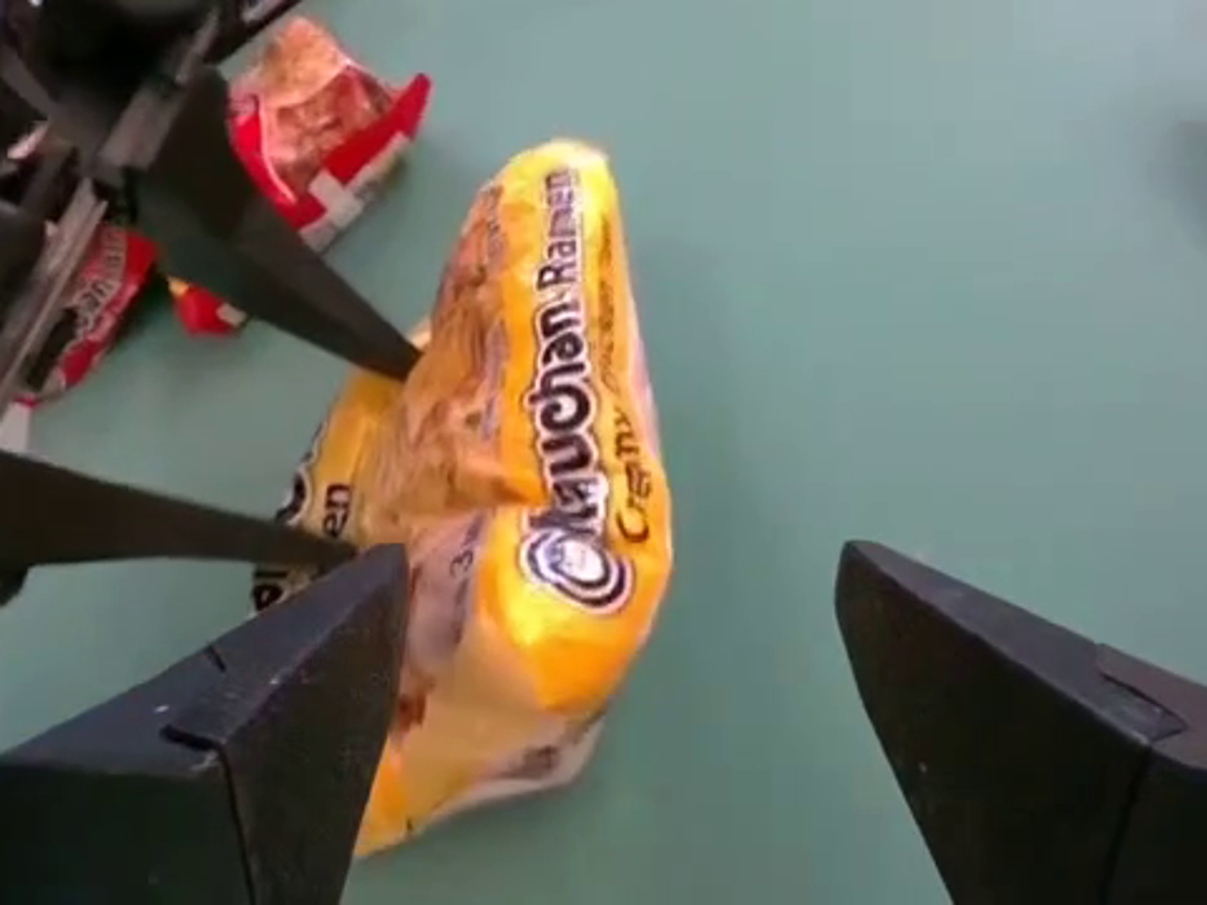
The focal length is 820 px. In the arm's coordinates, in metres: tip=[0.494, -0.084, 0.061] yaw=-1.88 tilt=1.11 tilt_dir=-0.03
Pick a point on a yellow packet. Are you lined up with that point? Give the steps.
Yellow packet: pixel (484, 463)
Going straight down, the gripper lands at: (766, 721)
Offset right in the picture ≈ -0.033 m
Offset up in the picture ≈ 0.038 m
Picture right, in the arm's axes = (cos(yaw), sin(yaw)) = (cos(-1.88), sin(-1.88)) = (-0.304, -0.953)
Picture up, in the arm's axes = (-sin(yaw), cos(yaw)) = (0.953, -0.304)
Move = offset right * picture right + offset up * picture up = -0.033 * (-0.304, -0.953) + 0.038 * (0.953, -0.304) = (0.046, 0.020) m
Target = tip + move = (0.494, -0.084) + (0.046, 0.020) = (0.540, -0.064) m
Distance to move = sqrt(0.046^2 + 0.020^2) = 0.050 m
Lined up (within 0.02 m)? 0.050 >= 0.02, so no
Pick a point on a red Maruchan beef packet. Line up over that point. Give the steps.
Red Maruchan beef packet: pixel (323, 124)
Going straight down, the gripper lands at: (766, 721)
Offset right in the picture ≈ -0.113 m
Offset up in the picture ≈ 0.217 m
Picture right, in the arm's axes = (cos(yaw), sin(yaw)) = (cos(-1.88), sin(-1.88)) = (-0.304, -0.953)
Picture up, in the arm's axes = (-sin(yaw), cos(yaw)) = (0.953, -0.304)
Move = offset right * picture right + offset up * picture up = -0.113 * (-0.304, -0.953) + 0.217 * (0.953, -0.304) = (0.241, 0.042) m
Target = tip + move = (0.494, -0.084) + (0.241, 0.042) = (0.735, -0.042) m
Distance to move = sqrt(0.241^2 + 0.042^2) = 0.245 m
Lined up before moving (within 0.02 m)? 0.245 >= 0.02, so no
